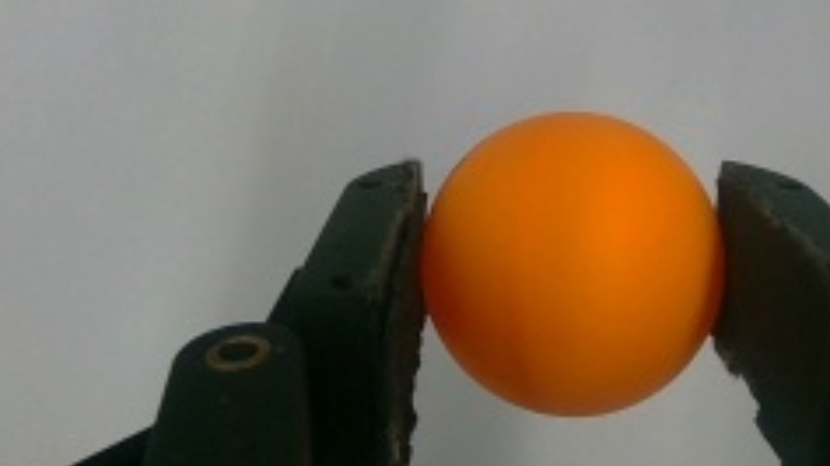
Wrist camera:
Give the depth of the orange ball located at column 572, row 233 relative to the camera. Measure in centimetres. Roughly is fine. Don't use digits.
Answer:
eight centimetres
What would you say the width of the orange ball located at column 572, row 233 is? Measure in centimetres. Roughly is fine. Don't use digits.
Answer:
three centimetres
